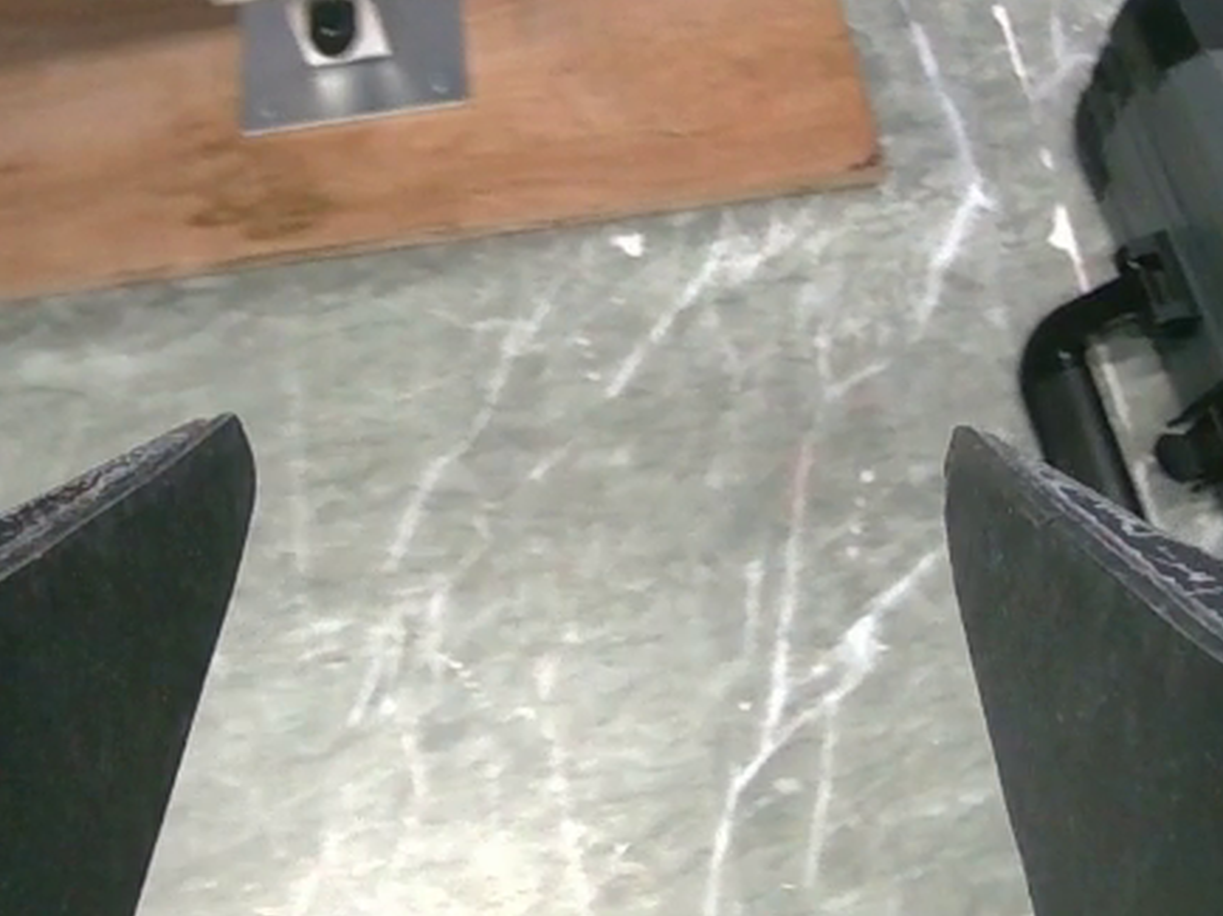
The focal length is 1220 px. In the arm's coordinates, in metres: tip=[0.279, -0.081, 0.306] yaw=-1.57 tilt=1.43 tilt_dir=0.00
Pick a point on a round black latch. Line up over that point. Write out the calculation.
Round black latch: pixel (1221, 443)
Going straight down, the gripper lands at: (644, 822)
Offset right in the picture ≈ 0.193 m
Offset up in the picture ≈ 0.111 m
Picture right, in the arm's axes = (cos(yaw), sin(yaw)) = (cos(-1.57), sin(-1.57)) = (0.001, -1.000)
Picture up, in the arm's axes = (-sin(yaw), cos(yaw)) = (1.000, 0.001)
Move = offset right × picture right + offset up × picture up = 0.193 × (0.001, -1.000) + 0.111 × (1.000, 0.001) = (0.111, -0.193) m
New position = tip + move = (0.279, -0.081) + (0.111, -0.193) = (0.390, -0.274) m
Length of the move = √(0.111² + (-0.193)²) = 0.223 m
Already lined up (within 0.02 m)? 0.223 ≥ 0.02, so no
